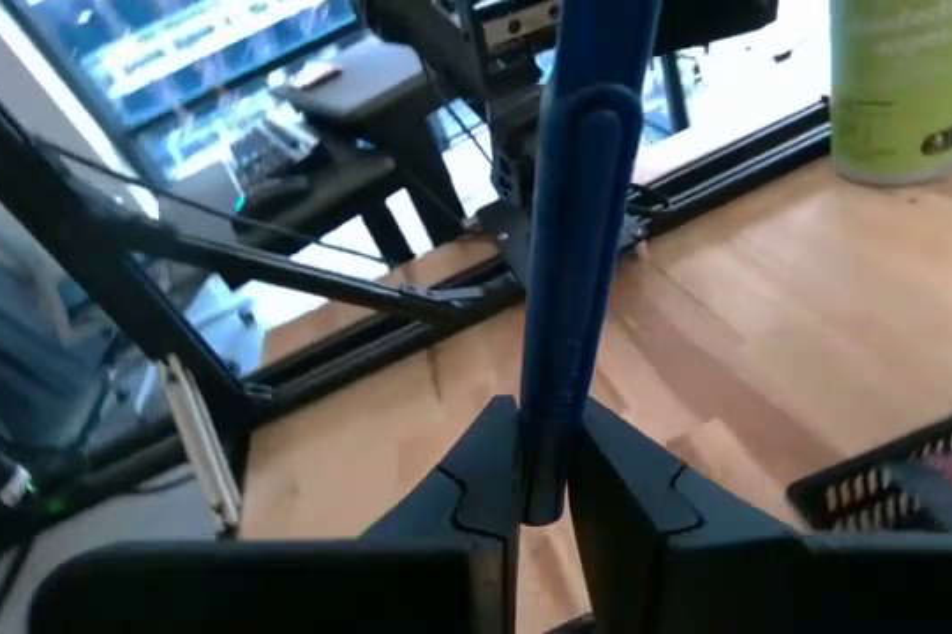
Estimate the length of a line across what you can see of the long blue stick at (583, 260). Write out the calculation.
Real size ≈ 1.1 cm
Edge pixels: (530, 253), (614, 265)
Size in pixels = sqrt((614 - 530)^2 + (265 - 253)^2) = 85 px
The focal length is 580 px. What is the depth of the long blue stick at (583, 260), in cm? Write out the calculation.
Depth = focal length * real size / size in pixels = 580 * 1.1 / 85 = 7.5 cm
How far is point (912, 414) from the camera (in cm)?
32.4
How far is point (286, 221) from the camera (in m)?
0.79
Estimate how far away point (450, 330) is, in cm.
54.3
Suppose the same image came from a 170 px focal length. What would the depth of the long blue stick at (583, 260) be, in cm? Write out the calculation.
Depth = focal length * real size / size in pixels = 170 * 1.1 / 85 = 2.2 cm
